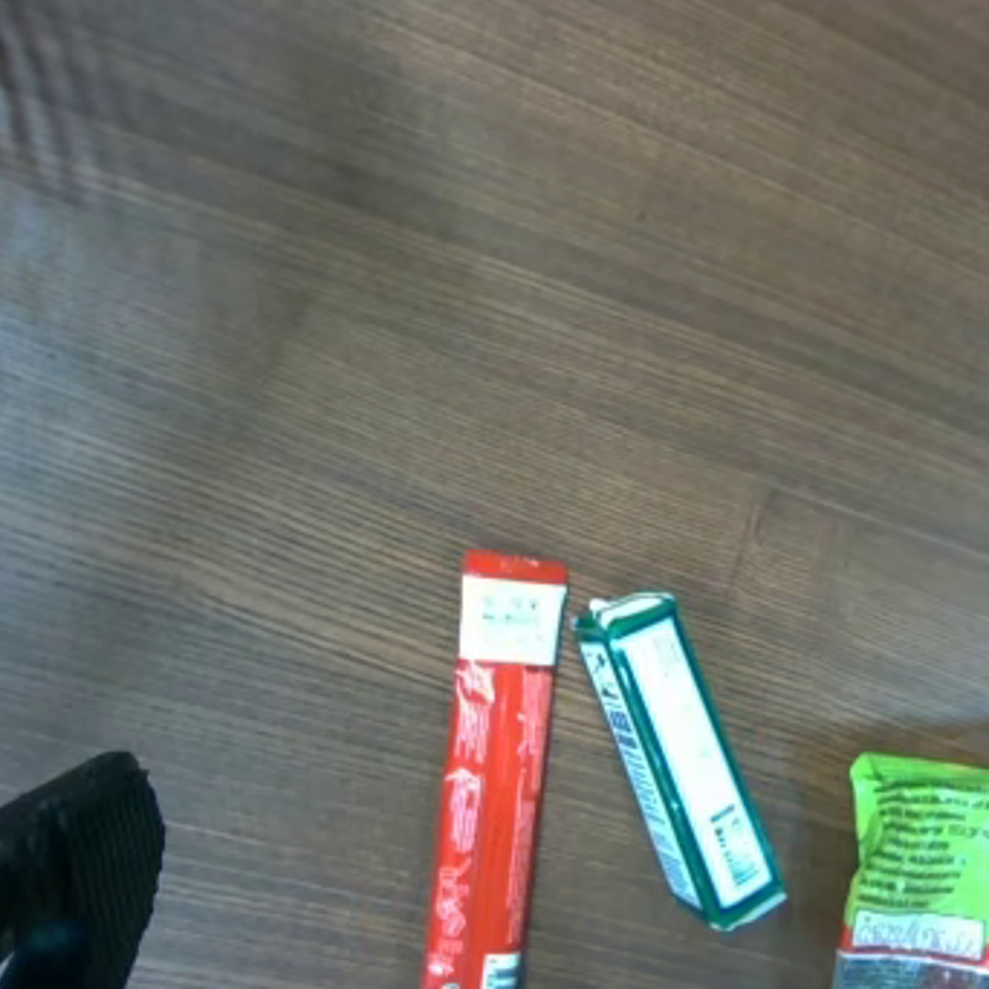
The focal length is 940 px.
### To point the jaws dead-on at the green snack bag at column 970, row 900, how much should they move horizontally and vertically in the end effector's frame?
It's 11.2cm to the right and 18.9cm down.

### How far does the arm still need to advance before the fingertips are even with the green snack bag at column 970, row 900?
Around 14.2cm to go.

